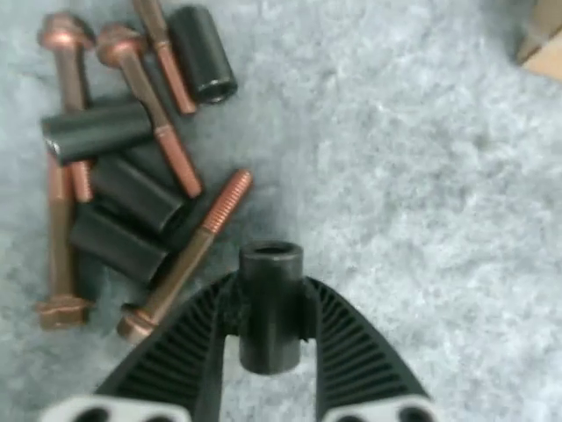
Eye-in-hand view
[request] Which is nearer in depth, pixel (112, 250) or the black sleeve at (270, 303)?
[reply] The black sleeve at (270, 303).
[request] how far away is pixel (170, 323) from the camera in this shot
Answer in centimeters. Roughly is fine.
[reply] ~10 centimeters.
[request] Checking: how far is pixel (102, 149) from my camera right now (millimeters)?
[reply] ~144 millimeters.
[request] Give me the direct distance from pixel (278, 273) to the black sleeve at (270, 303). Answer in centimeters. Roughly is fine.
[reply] ~1 centimeter.
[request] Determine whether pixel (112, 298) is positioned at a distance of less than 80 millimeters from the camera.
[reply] No.
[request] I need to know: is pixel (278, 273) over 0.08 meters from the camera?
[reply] Yes.
